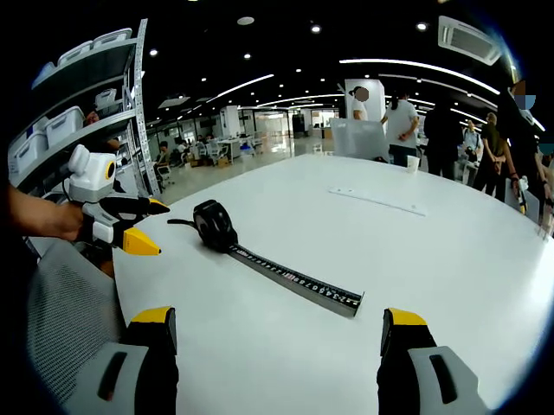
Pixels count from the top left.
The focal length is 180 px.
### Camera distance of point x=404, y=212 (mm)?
The distance from the camera to point x=404, y=212 is 381 mm.

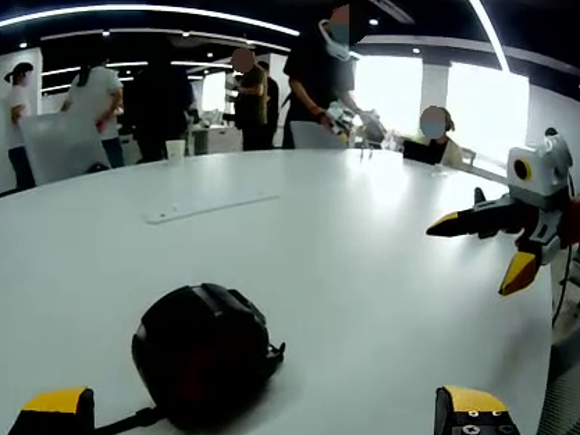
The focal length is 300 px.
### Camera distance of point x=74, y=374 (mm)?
The distance from the camera to point x=74, y=374 is 171 mm.

